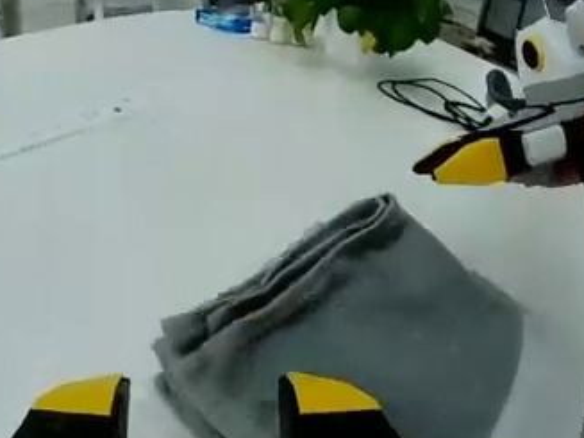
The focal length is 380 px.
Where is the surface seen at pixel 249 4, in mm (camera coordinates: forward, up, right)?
(806, 514, -84)

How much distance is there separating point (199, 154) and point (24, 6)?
2.471m

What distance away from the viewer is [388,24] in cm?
62.8

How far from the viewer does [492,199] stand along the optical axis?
0.440 m

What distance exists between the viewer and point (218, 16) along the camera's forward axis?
84.6cm

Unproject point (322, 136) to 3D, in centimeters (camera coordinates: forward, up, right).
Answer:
(45.8, 10.0, 3.9)

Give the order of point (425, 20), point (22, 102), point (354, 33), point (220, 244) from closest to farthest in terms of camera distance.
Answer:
1. point (220, 244)
2. point (22, 102)
3. point (425, 20)
4. point (354, 33)

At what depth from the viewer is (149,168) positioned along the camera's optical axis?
0.336 m

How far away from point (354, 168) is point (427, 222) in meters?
0.101

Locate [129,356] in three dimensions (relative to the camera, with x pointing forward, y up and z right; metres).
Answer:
(0.193, -0.080, -0.090)

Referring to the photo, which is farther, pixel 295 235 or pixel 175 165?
pixel 175 165

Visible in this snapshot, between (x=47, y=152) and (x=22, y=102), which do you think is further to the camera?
(x=22, y=102)

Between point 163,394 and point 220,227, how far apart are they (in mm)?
144

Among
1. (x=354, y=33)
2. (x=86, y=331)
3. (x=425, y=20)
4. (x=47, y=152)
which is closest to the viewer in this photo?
(x=86, y=331)

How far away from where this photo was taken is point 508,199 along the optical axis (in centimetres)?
45.3

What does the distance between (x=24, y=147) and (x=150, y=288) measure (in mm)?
241

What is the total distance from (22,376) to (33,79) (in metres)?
0.509

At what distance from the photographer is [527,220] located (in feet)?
1.391

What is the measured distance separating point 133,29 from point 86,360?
82.9cm

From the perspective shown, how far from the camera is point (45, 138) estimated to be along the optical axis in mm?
344

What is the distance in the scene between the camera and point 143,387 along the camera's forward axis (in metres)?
0.181

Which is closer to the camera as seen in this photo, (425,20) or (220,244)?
(220,244)

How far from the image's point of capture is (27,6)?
173.2 centimetres
